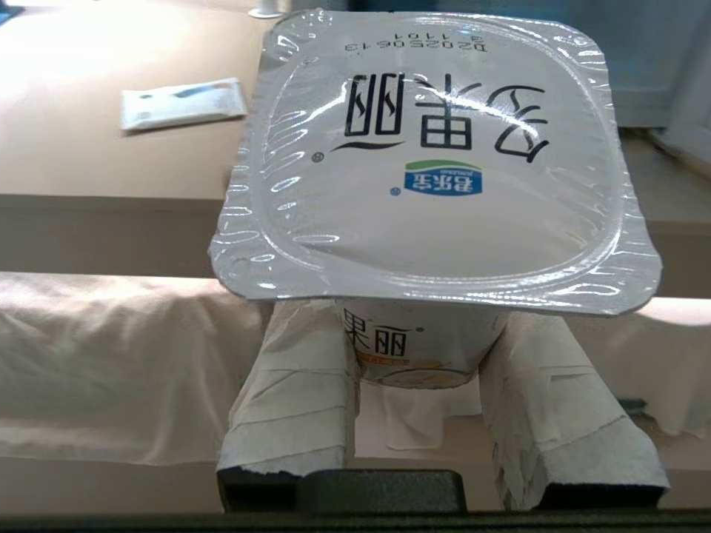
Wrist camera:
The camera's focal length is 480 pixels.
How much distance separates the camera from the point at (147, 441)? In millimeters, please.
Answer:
764 mm
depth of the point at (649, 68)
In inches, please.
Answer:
18.0 in
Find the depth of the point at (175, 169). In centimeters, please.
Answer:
43.5 cm
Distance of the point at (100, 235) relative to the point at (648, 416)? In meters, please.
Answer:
0.819 m
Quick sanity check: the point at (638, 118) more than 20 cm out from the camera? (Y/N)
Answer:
Y
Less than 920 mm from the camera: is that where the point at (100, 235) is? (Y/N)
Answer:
Y
